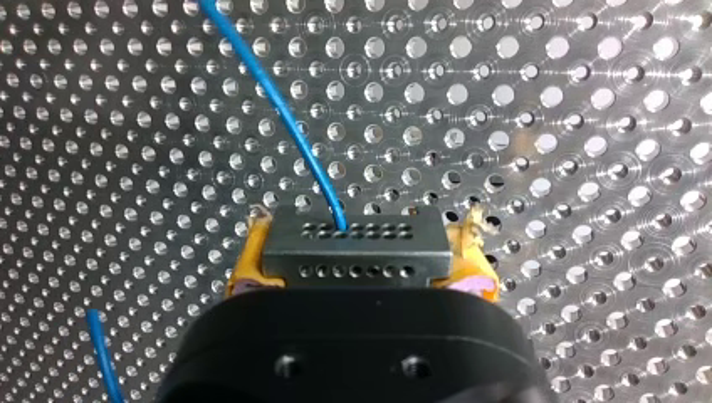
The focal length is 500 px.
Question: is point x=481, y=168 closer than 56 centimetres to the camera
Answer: yes

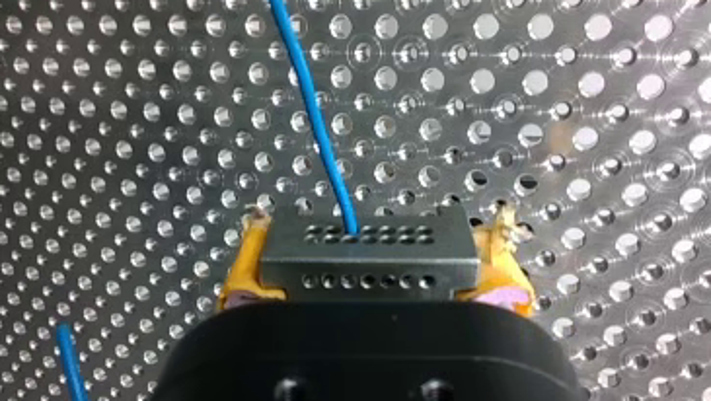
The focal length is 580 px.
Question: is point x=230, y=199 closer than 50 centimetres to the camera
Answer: yes

